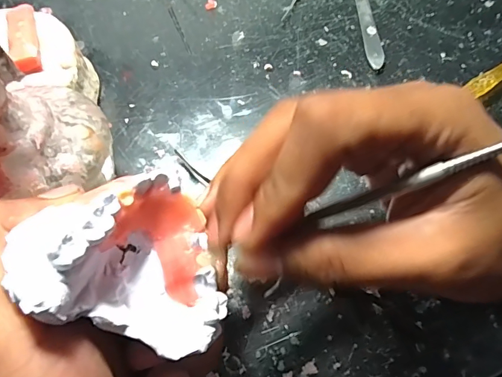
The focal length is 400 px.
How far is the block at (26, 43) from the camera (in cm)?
24.0
